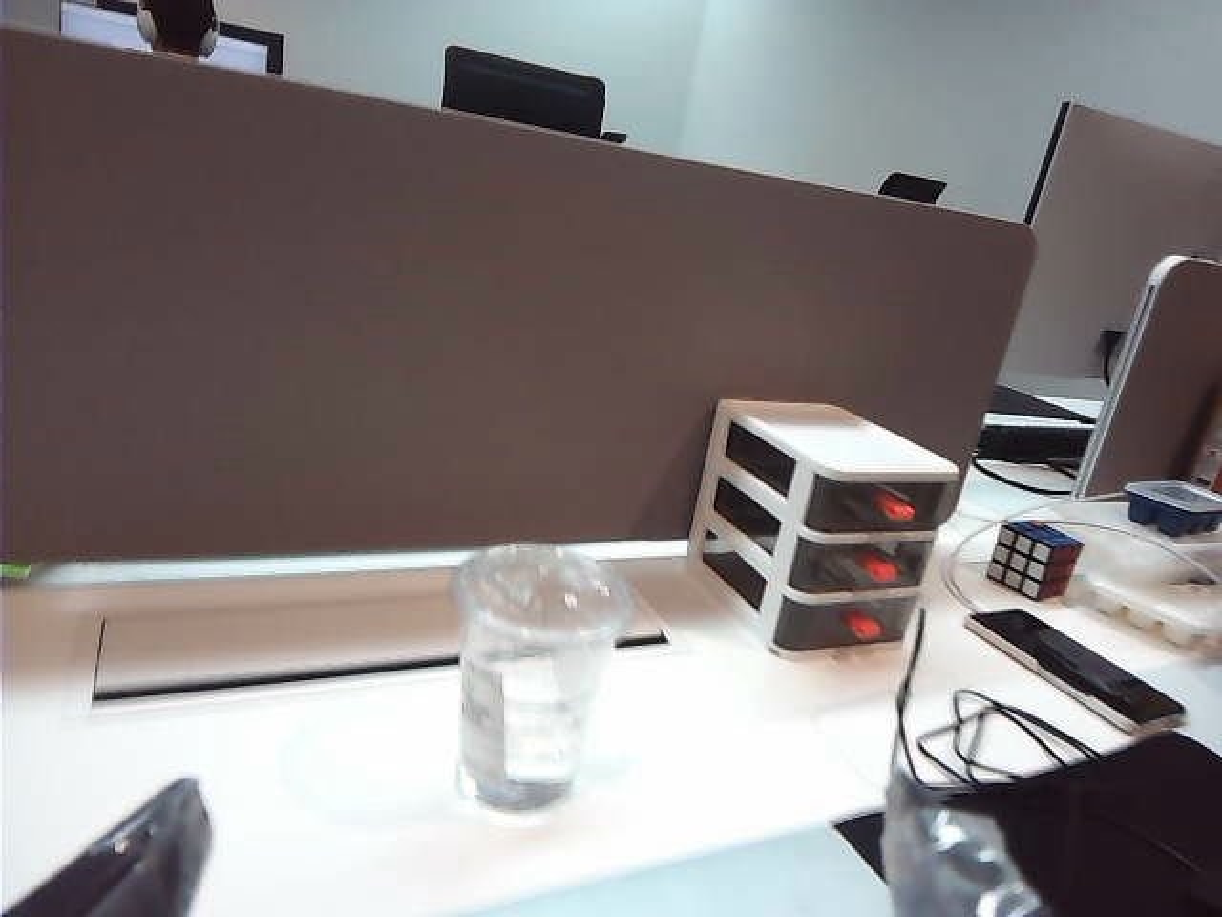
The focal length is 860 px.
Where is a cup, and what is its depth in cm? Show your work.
Pixel: (537, 669)
Opposite edges: (544, 545), (544, 807)
Size in the image = 807 - 545 = 262 px
Actual size ≈ 13.8 cm
Distance from the camera = focal length · actual size / size in the image = 860 · 13.8 / 262 = 45.3 cm
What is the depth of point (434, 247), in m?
0.60
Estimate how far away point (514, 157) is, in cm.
59.7
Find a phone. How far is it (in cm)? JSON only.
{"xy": [1074, 665], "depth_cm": 71.3}
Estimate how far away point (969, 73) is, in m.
3.64
